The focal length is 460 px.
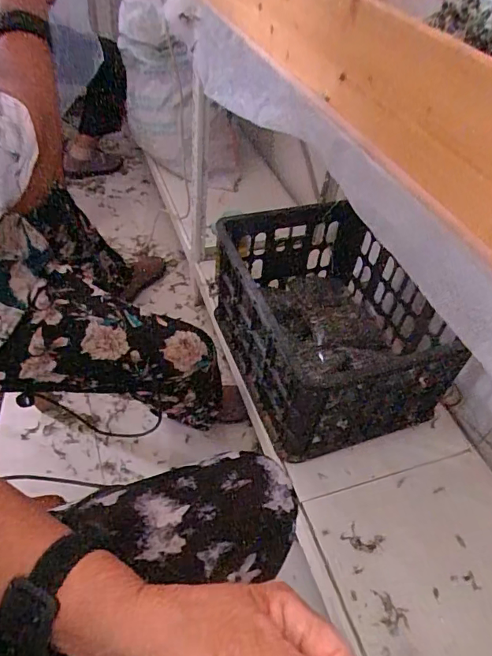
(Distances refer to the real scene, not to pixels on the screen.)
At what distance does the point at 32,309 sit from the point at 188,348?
0.20 meters

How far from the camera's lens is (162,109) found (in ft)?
4.20

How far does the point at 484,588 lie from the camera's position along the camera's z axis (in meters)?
0.74

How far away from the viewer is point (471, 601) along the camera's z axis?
0.72 meters

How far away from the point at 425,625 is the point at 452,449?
0.34 m

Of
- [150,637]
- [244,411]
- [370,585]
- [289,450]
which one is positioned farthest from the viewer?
[244,411]

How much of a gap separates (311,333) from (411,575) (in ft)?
1.58

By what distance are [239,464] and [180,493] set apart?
72 mm

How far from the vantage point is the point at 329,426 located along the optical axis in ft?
2.86

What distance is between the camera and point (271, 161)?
1.38m

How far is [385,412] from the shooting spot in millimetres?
879

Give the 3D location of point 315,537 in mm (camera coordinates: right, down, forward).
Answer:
(114, 342, 757)

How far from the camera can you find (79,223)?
42.54 inches

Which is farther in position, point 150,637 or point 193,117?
point 193,117

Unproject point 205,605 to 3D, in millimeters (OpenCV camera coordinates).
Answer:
(-20, 140, 233)

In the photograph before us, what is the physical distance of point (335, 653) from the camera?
227mm

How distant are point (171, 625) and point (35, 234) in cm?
56.9

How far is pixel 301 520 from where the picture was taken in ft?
2.52

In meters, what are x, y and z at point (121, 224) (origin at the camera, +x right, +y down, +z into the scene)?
(-0.411, -0.343, 1.533)

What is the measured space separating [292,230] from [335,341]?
28.4 cm

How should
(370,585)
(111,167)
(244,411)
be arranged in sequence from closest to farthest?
(370,585) → (244,411) → (111,167)

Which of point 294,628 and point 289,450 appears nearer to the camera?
point 294,628

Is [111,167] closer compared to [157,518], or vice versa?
[157,518]
